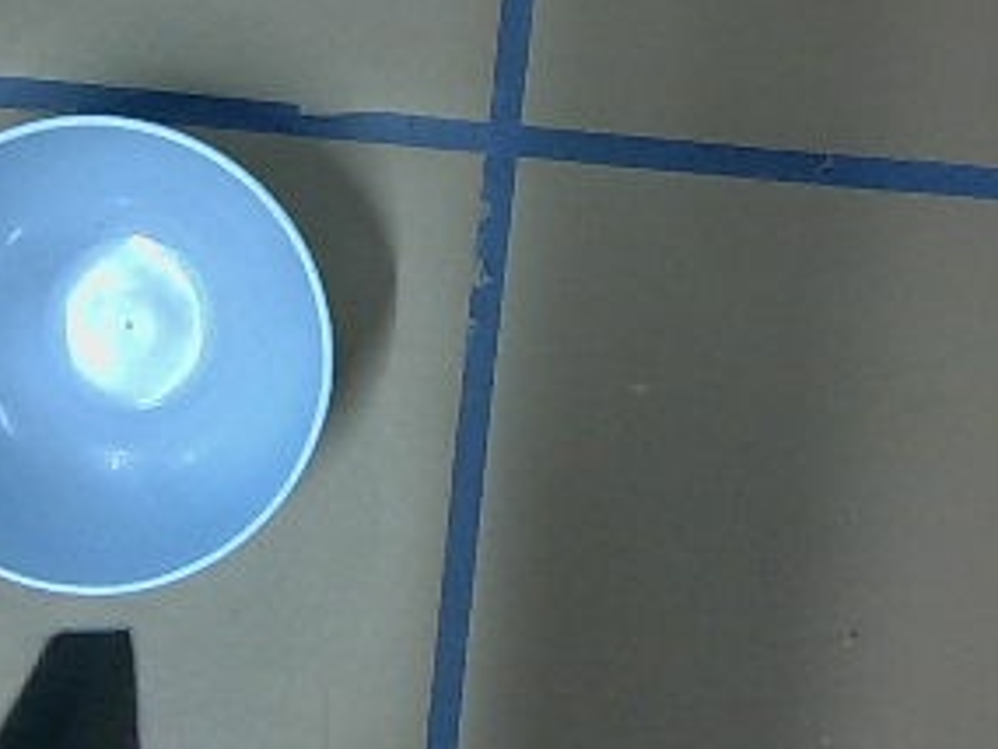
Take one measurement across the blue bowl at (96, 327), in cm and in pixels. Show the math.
Real size ~ 13.7 cm
Edges: (92, 117), (92, 593)
Size in the image = 593 - 117 = 476 px
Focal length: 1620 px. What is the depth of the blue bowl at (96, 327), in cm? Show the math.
Depth = focal length * real size / size in the image = 1620 * 13.7 / 476 = 46.6 cm
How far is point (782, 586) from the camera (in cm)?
51.8
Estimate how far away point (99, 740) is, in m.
0.135
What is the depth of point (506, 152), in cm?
51.1
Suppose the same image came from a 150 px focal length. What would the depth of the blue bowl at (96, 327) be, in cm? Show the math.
Depth = focal length * real size / size in the image = 150 * 13.7 / 476 = 4.3 cm
